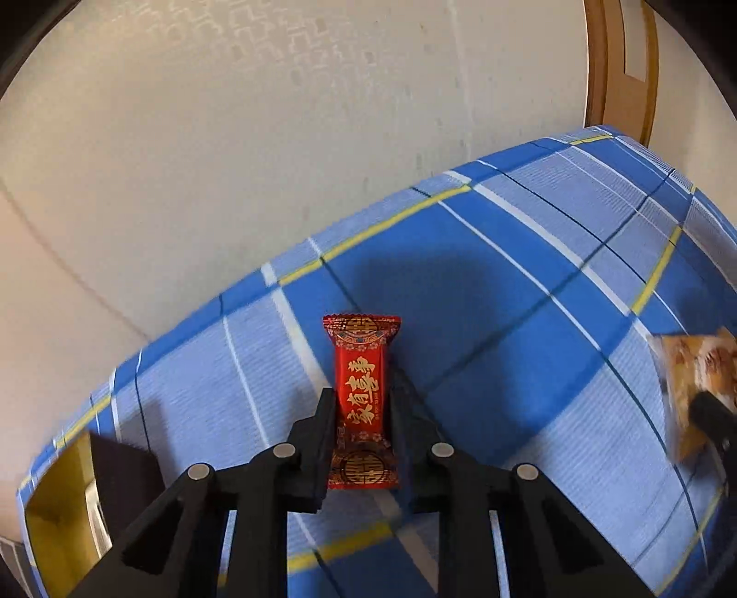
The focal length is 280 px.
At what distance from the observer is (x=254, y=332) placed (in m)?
0.171

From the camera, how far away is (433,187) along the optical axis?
209 mm

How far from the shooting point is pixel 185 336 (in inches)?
7.24

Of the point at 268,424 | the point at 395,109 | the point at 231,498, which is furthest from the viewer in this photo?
the point at 395,109

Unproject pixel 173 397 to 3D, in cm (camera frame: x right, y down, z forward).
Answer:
(-13.0, 5.2, 15.9)

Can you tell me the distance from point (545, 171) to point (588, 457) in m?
0.241

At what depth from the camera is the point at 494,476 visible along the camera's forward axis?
6.4 centimetres

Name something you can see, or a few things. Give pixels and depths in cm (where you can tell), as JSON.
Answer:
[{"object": "pastry packet", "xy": [691, 368]}, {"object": "blue plaid cloth", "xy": [507, 276], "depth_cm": 15.3}, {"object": "open box", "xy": [60, 506]}, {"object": "red candy", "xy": [362, 368], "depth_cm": 11.0}]

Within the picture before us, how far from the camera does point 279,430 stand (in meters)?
0.135

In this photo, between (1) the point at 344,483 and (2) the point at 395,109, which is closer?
(1) the point at 344,483

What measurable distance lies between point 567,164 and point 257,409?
343mm

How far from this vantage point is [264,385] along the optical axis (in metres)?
0.151

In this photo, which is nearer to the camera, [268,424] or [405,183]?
[268,424]

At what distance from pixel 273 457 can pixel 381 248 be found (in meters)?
0.148

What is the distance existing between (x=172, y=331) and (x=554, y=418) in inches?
10.23

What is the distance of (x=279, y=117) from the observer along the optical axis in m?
0.176

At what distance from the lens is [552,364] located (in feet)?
0.395

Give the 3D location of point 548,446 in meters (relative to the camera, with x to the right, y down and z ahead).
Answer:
(0.085, 0.058, 0.101)
